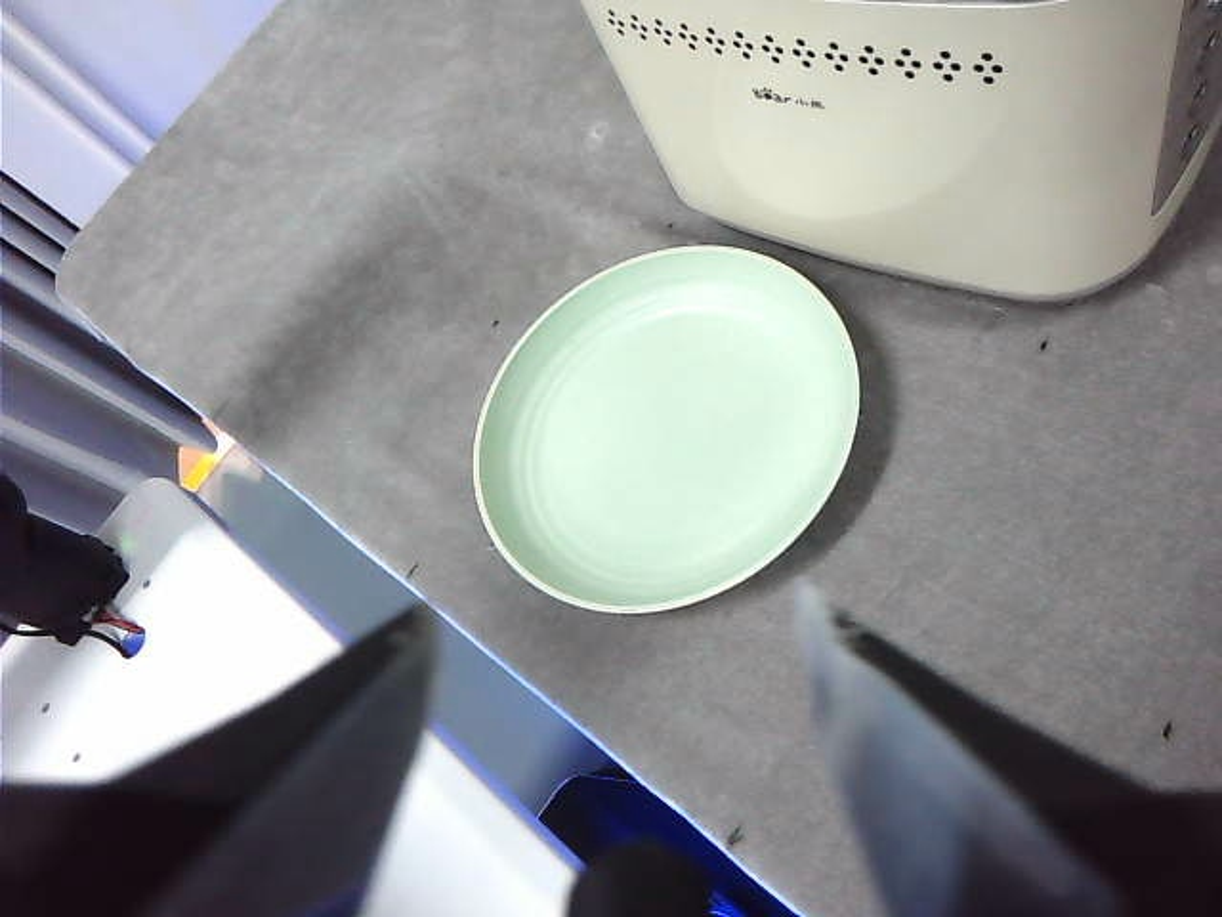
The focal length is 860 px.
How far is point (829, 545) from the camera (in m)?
0.380
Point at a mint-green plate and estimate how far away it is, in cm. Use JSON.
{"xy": [669, 421], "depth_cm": 43.6}
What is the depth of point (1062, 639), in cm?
33.0
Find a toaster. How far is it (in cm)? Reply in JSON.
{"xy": [1007, 148], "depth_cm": 30.5}
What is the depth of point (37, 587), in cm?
48.8
